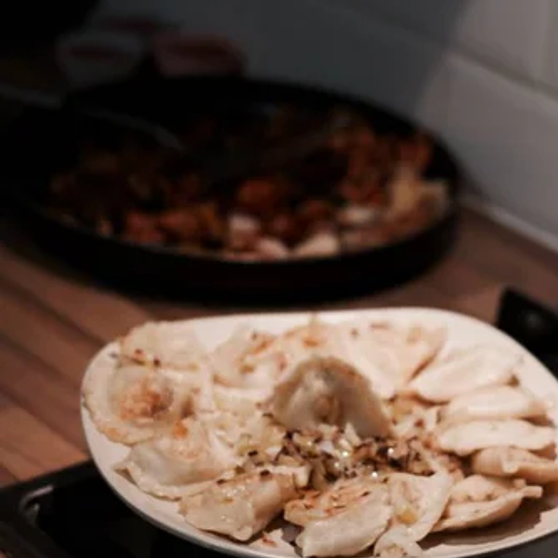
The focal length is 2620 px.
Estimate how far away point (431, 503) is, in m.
1.370
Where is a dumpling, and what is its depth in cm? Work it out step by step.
Location: (328, 398)
Edges: (276, 388), (385, 411)
Apparent size = sqrt((385 - 276)^2 + (411 - 388)^2) = 111 px
Actual size: about 6.1 cm
Distance = focal length * actual size / apparent size = 2620 * 6.1 / 111 = 144.0 cm
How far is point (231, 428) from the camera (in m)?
1.451
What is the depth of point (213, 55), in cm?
205.5
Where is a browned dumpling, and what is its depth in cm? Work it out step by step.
Location: (243, 503)
Edges: (187, 520), (303, 480)
Apparent size = sqrt((303 - 187)^2 + (520 - 480)^2) = 123 px
Actual size: about 6.3 cm
Distance = focal length * actual size / apparent size = 2620 * 6.3 / 123 = 134.2 cm
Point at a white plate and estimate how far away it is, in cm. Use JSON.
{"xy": [443, 548], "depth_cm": 135.3}
